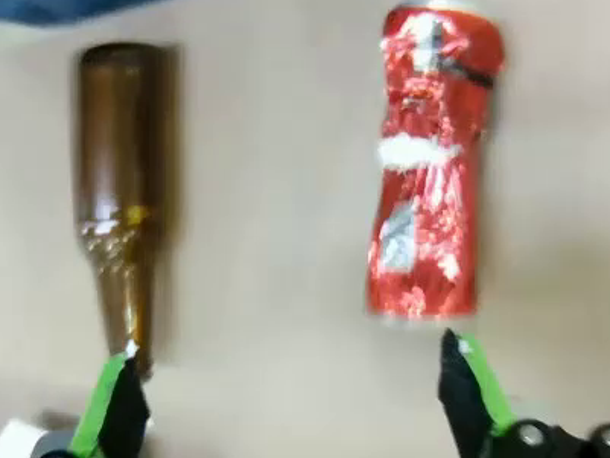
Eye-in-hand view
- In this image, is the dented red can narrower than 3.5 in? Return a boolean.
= True
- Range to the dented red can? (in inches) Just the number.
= 8.5
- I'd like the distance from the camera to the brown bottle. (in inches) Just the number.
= 11.6
